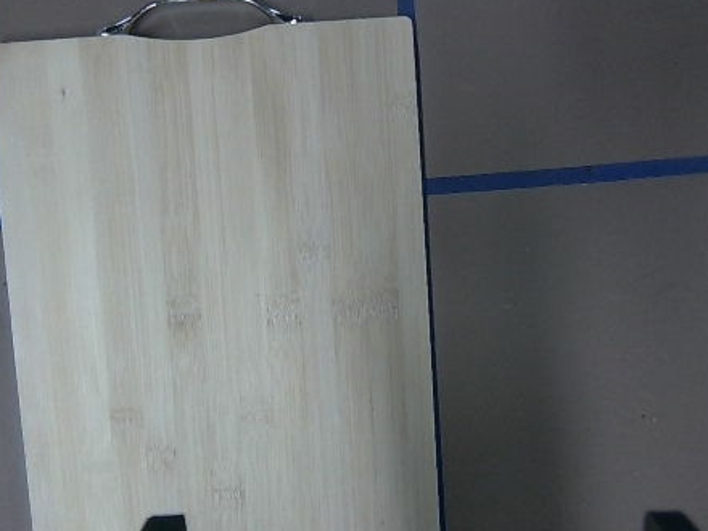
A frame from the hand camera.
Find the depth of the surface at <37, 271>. 43.1 centimetres
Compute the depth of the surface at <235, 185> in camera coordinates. 42.5 centimetres
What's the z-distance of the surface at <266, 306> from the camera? 43.2 centimetres
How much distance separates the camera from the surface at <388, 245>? 42.9 centimetres
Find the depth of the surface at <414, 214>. 42.7 centimetres
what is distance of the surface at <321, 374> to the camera 43.6 centimetres
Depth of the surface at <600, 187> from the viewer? 43.0 centimetres
